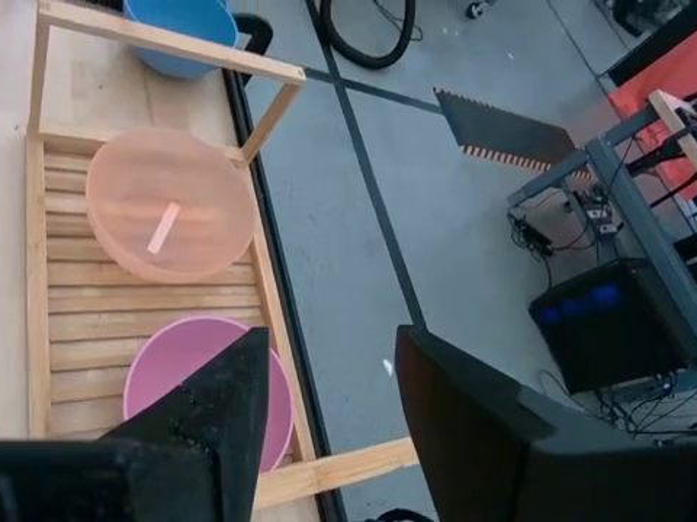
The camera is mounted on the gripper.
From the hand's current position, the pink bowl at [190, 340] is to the left.
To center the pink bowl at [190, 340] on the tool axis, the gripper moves 9.7 centimeters to the left and 15.7 centimeters down.
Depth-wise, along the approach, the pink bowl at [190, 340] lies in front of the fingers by 27.6 centimeters.
